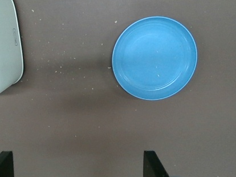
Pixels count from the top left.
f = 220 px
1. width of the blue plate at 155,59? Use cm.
around 20.1 centimeters
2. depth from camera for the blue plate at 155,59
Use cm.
around 53.4 centimeters
